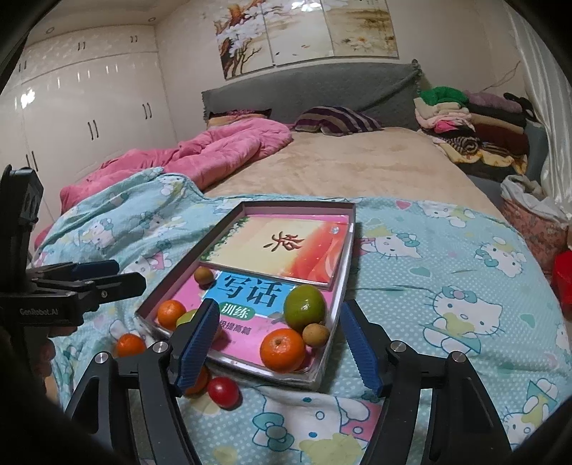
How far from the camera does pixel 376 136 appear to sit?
3.558 feet

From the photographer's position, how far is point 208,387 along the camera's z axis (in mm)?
160

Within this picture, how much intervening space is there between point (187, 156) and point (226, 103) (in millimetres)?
1659

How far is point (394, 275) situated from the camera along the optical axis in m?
0.246

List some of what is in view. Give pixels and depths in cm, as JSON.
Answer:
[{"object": "red tomato", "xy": [223, 392], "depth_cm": 15.3}, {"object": "shallow grey box", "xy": [343, 283], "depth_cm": 23.7}, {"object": "orange", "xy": [283, 350], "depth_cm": 16.6}]

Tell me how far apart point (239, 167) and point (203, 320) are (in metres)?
0.858

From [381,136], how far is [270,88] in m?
1.264

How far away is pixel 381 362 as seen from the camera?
0.225ft

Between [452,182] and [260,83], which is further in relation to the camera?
[260,83]

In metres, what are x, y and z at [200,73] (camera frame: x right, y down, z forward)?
(-0.978, -2.044, 1.899)

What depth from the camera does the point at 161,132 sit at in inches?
90.37

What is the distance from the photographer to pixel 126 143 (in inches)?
73.01

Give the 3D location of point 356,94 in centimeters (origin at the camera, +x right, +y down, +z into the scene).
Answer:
(62.2, -125.9, 146.0)

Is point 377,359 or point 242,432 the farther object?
point 242,432

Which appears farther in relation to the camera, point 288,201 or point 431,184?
point 431,184

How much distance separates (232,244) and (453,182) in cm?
59.1

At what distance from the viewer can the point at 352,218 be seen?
14.01 inches

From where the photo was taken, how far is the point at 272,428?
0.424 ft
